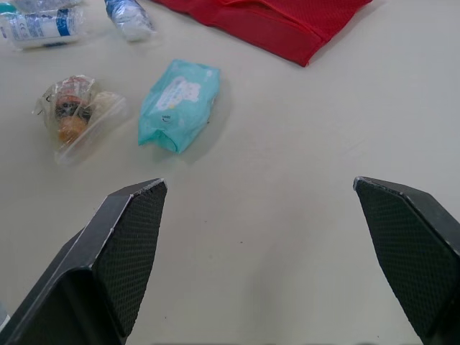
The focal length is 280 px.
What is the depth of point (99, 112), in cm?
22.6
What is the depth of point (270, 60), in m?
0.28
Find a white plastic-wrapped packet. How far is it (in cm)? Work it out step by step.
Position in the image: (80, 113)
Edges: (48, 130), (122, 96)
Size in the image = √((122 - 48)² + (130 - 96)²) = 81 px
Physical size ≈ 6.5 cm
Depth = focal length · physical size / size in the image = 280 · 6.5 / 81 = 22.5 cm
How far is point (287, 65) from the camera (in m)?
0.27
